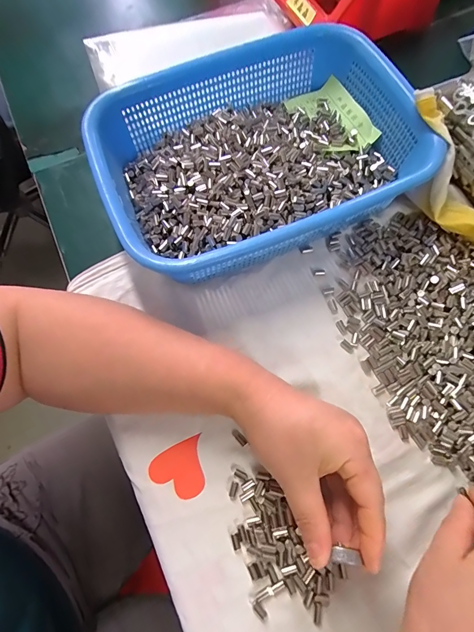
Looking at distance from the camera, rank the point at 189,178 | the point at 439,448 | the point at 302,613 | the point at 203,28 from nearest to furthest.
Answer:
1. the point at 302,613
2. the point at 439,448
3. the point at 189,178
4. the point at 203,28

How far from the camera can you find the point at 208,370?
23.8cm

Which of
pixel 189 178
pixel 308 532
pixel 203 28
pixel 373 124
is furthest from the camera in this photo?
pixel 203 28

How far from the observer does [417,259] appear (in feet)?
1.032

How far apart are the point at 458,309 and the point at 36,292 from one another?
0.345 m

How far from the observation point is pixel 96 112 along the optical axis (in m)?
0.311

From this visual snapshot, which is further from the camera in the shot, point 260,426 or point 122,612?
point 122,612

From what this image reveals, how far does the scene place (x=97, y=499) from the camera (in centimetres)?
40.8

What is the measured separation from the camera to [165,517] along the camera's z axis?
265 millimetres

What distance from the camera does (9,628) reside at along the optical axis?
0.691 ft

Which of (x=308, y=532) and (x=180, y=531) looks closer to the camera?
(x=308, y=532)

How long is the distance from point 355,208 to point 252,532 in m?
0.262

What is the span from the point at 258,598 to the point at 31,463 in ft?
1.055

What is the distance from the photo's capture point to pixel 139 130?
13.79 inches

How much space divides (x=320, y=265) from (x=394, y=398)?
0.446 ft

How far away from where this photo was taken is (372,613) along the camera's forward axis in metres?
0.239

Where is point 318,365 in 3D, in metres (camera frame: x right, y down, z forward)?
(0.071, 0.043, 0.299)

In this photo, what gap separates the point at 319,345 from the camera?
30.6cm

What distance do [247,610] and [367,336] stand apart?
0.745 ft

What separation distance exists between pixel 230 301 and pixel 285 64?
253 millimetres

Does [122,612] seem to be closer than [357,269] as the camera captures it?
No

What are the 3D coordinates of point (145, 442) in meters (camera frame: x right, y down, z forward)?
(-0.075, 0.104, 0.283)

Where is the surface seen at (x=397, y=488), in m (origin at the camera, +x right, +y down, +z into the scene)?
(0.125, 0.134, 0.268)
